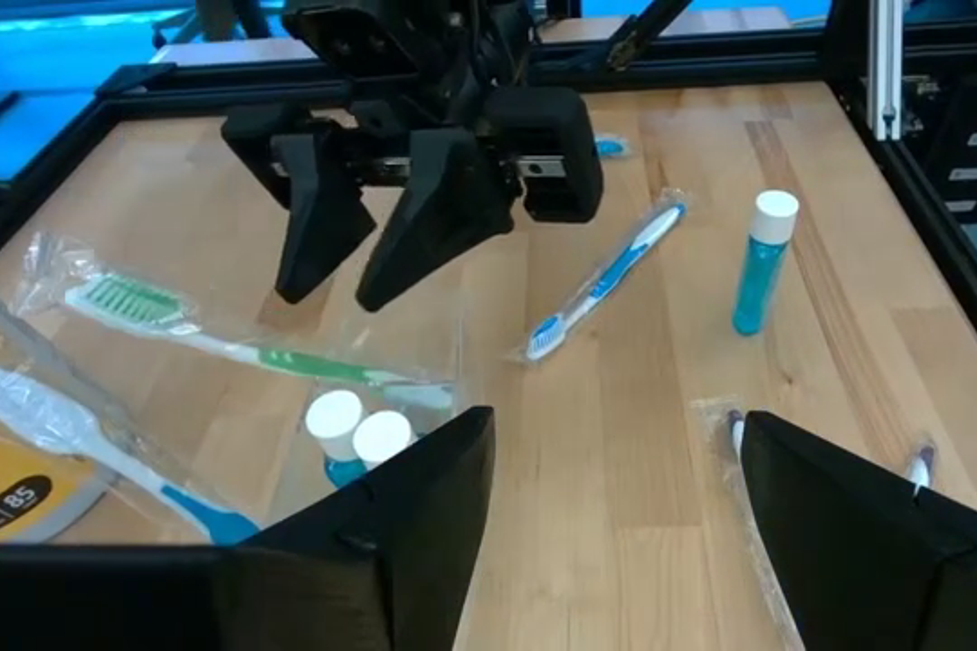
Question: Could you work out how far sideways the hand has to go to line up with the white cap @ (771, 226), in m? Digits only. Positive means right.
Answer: 0.101

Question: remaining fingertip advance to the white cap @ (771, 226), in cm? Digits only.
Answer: 21.6

